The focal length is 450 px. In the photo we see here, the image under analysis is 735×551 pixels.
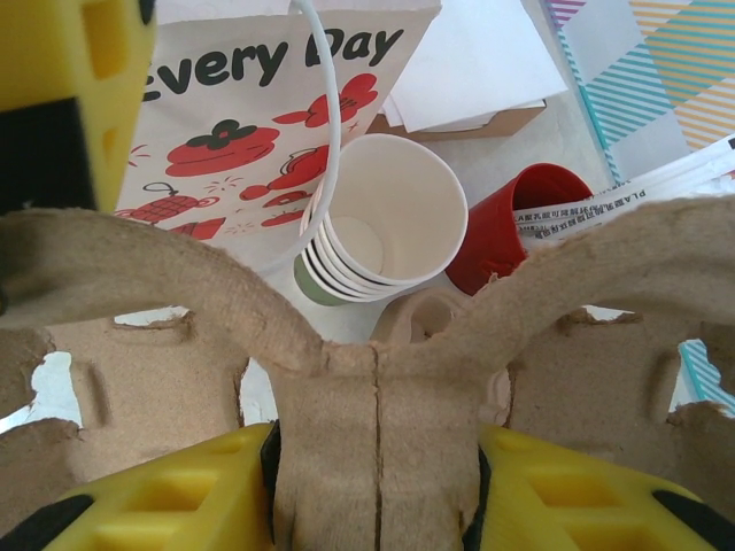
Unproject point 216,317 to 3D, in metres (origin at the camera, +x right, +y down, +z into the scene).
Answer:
(-0.019, 0.005, 0.060)

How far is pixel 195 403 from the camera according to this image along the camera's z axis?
0.092m

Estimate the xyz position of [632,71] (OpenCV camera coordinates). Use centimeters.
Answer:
(31.9, -24.3, 52.7)

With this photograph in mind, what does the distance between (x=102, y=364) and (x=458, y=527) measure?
0.243 feet

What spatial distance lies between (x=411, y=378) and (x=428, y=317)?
29.7 centimetres

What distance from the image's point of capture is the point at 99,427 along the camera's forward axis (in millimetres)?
98

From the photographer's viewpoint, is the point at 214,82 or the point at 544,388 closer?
the point at 544,388

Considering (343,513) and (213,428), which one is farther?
(213,428)

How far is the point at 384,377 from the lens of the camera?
0.063 meters

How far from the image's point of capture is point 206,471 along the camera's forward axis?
0.232 ft

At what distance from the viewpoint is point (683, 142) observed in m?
0.495

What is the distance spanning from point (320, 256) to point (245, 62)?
13.0cm

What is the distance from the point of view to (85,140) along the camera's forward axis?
0.202 ft

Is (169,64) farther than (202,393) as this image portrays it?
Yes

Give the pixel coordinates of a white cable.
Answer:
(331,116)

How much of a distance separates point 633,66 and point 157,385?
625 millimetres

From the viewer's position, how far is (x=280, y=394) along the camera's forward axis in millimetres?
66

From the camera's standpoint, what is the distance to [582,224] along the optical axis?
0.369 metres
